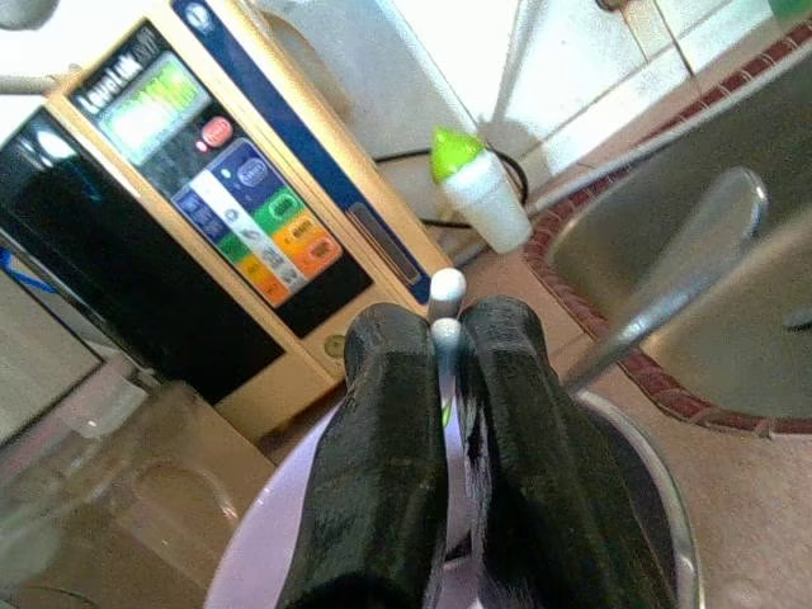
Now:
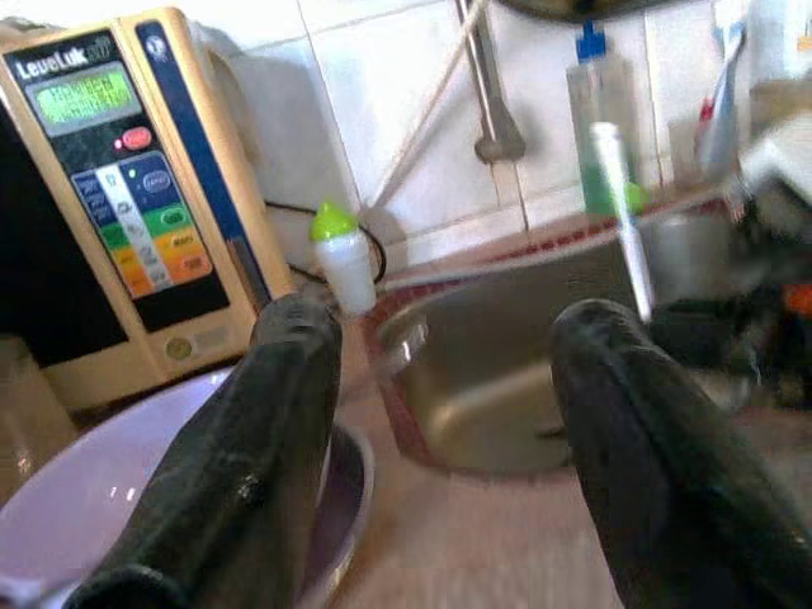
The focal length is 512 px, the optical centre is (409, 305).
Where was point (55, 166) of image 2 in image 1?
[154, 196]
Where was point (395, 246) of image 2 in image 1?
[530, 158]
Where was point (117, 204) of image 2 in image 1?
[224, 213]
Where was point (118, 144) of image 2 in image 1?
[201, 145]
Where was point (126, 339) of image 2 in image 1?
[282, 352]
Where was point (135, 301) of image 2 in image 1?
[276, 310]
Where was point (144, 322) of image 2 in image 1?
[292, 329]
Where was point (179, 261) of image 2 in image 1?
[305, 253]
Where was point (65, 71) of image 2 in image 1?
[124, 87]
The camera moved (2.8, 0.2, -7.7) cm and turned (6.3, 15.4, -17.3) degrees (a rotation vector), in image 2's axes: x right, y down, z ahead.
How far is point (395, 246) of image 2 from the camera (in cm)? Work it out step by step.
In image 1: (530, 158)
Lens distortion: small
Corrected for the turn = (530, 158) rotated by (-6.3, -15.4, 17.3) degrees = (419, 241)
Disparity in x = 419 - 395 = 24 px
Pixels from centre = 419 - 409 = 10 px
Depth = (focal length * move right - pixels from centre * move ahead) / disparity = (512 * 2.8 - 10 * (-7.7)) / 24 = (1433.6 - (-77)) / 24 = 1510.6 / 24 = 62.9 cm
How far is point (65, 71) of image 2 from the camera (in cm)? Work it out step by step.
In image 1: (124, 87)
Lens distortion: small
Corrected for the turn = (124, 87) rotated by (-6.3, -15.4, 17.3) degrees = (21, 11)
Disparity in y = 11 - 71 = -60 px
Pixels from centre = 11 - 305 = -294 px
Depth = (focal length * move down - pixels from centre * move ahead) / disparity = (512 * 0.2 - (-294) * (-7.7)) / (-60) = (102.4 - 2263.8) / (-60) = -2161.4 / (-60) = 36.0 cm
